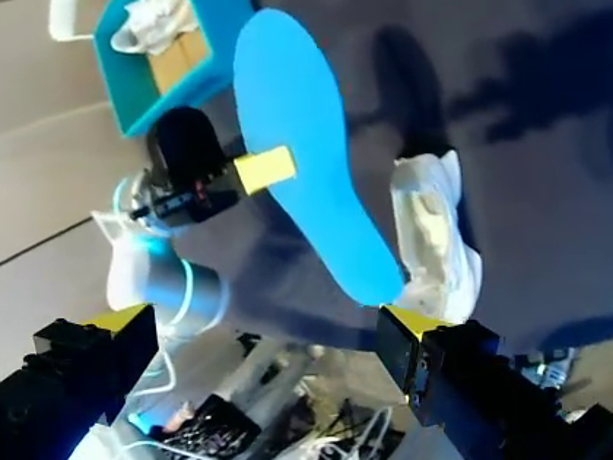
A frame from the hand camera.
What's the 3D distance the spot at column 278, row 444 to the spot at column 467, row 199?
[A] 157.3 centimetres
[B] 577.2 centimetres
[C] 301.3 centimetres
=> [C] 301.3 centimetres
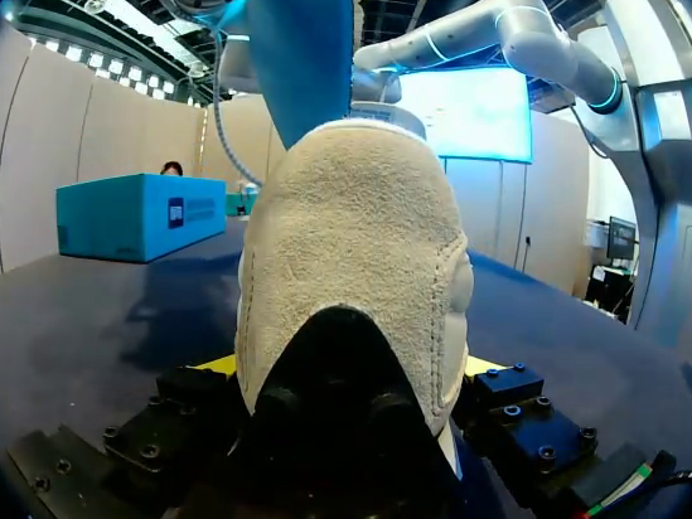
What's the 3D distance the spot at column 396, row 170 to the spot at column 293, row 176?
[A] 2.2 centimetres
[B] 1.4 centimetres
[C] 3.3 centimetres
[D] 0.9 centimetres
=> [C] 3.3 centimetres
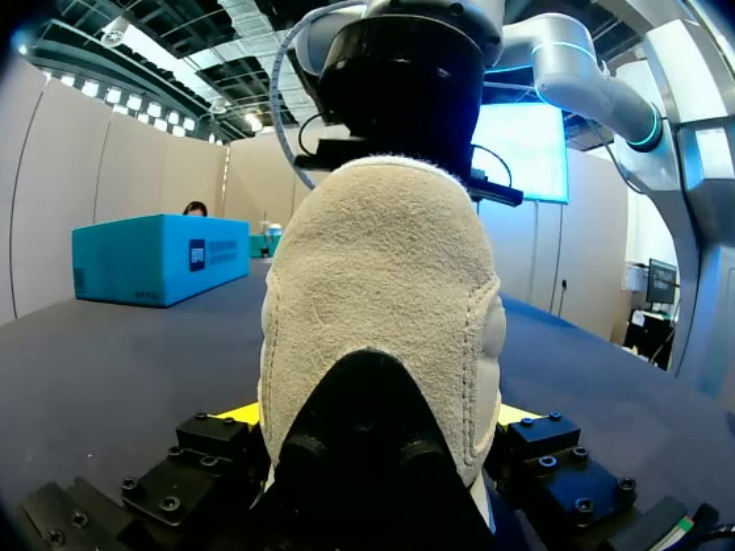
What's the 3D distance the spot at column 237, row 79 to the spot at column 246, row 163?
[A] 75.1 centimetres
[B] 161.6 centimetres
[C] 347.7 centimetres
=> [C] 347.7 centimetres
